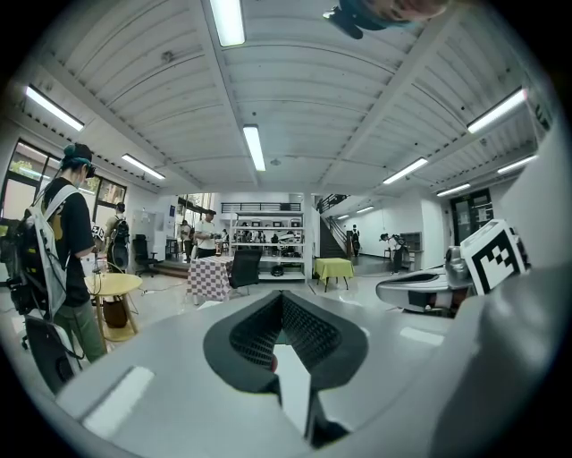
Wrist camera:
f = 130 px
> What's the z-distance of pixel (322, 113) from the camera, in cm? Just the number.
159.1
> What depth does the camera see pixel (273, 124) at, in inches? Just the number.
73.2
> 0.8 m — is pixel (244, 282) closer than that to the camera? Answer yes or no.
no
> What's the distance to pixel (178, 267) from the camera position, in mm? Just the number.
3346
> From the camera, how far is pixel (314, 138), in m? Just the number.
2.161
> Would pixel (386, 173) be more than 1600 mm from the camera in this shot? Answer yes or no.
yes
